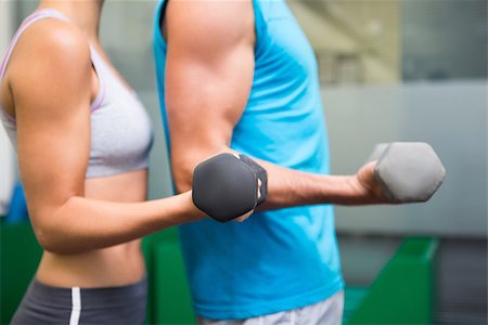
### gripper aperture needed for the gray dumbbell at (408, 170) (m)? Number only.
0.08

